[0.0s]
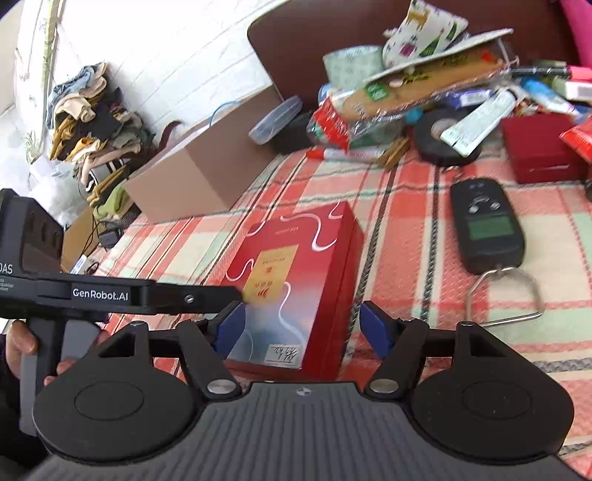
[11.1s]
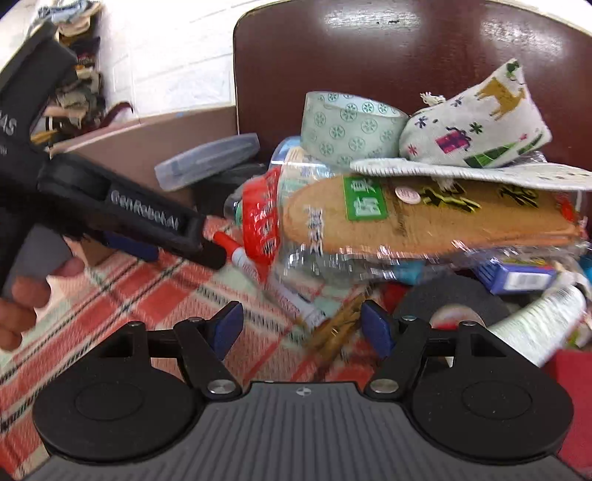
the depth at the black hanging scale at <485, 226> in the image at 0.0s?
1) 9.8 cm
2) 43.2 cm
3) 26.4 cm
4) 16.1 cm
4) 16.1 cm
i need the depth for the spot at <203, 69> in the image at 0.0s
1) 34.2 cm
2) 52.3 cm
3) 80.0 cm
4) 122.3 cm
2) 52.3 cm
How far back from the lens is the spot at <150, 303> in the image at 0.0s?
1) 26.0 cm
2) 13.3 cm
2) 13.3 cm
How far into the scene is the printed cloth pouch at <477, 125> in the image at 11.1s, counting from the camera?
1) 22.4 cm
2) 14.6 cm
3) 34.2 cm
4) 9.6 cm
2) 14.6 cm
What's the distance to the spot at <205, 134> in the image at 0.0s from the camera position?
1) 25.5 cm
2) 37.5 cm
2) 37.5 cm
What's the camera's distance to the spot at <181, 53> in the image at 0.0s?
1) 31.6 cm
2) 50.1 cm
2) 50.1 cm
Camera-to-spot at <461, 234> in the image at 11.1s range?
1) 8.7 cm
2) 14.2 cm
2) 14.2 cm
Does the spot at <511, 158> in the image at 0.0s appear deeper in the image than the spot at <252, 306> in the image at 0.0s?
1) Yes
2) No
1) Yes
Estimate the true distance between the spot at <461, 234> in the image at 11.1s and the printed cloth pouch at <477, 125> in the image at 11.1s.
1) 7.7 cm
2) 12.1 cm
1) 7.7 cm
